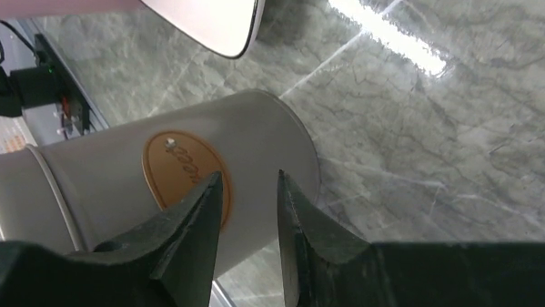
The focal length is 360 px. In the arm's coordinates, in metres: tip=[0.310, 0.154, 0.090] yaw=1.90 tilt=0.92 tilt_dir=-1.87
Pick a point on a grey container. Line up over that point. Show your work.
Grey container: at (65, 197)
Where the gripper would land: (354, 133)
Error right in the picture: about -0.044 m
Error up in the picture: about -0.003 m
Picture right, in the arm's axes = (cos(yaw), sin(yaw)) = (cos(1.90), sin(1.90)) = (-0.323, 0.946)
Picture up, in the arm's axes = (-sin(yaw), cos(yaw)) = (-0.946, -0.323)
Move = error right * picture right + error up * picture up = -0.044 * (-0.323, 0.946) + (-0.003) * (-0.946, -0.323) = (0.017, -0.041) m
New position = tip + move = (0.310, 0.154) + (0.017, -0.041) = (0.327, 0.113) m
Distance to move = sqrt(0.017^2 + (-0.041)^2) = 0.044 m
Lined up before the move (within 0.02 m)? 0.044 >= 0.02, so no
